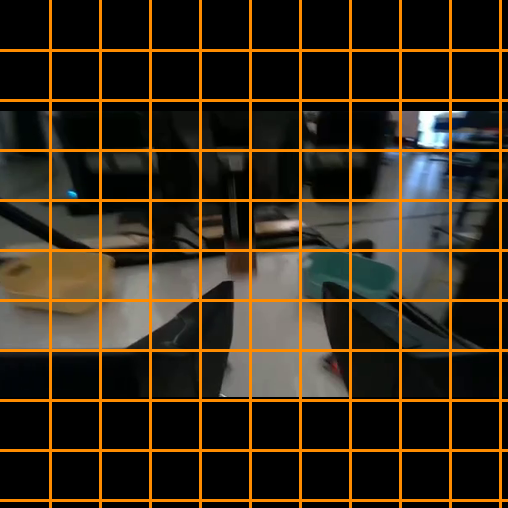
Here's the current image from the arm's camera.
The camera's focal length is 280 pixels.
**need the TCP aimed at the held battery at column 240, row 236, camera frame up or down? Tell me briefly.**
Needs to go up.

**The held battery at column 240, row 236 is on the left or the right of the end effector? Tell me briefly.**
From what I can see, left.

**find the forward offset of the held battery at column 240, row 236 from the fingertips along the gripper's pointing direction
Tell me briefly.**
The held battery at column 240, row 236 is 5 mm ahead.

